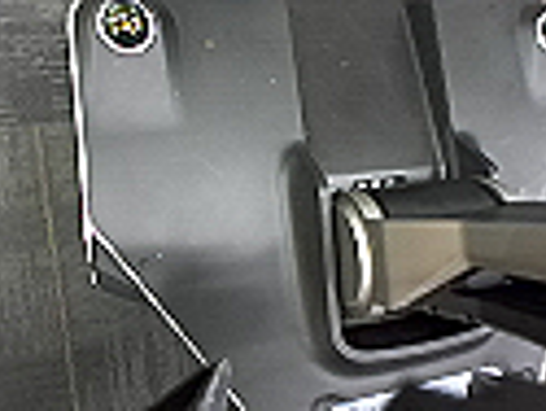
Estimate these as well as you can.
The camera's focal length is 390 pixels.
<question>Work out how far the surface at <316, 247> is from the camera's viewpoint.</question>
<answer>The depth is 38.9 centimetres.</answer>
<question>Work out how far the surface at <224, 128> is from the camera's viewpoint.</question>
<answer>The depth is 40.3 centimetres.</answer>
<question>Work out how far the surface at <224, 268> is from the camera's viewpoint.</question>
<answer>The depth is 38.8 centimetres.</answer>
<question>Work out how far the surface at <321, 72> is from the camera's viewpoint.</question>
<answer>The depth is 47.9 centimetres.</answer>
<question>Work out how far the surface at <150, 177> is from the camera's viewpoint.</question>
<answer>The depth is 38.0 centimetres.</answer>
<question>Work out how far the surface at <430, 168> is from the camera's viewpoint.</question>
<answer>The depth is 48.9 centimetres.</answer>
